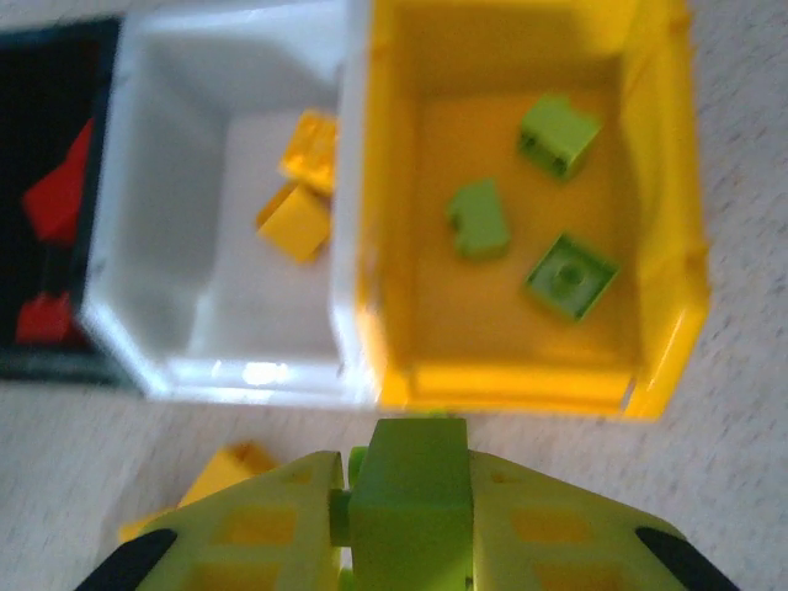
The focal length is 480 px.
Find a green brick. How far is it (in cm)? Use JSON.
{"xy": [406, 473], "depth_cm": 8.4}
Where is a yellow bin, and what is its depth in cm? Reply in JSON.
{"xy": [676, 309], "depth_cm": 16.2}
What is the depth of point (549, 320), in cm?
23.8
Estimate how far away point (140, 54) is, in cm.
22.2
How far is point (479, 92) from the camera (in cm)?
26.0
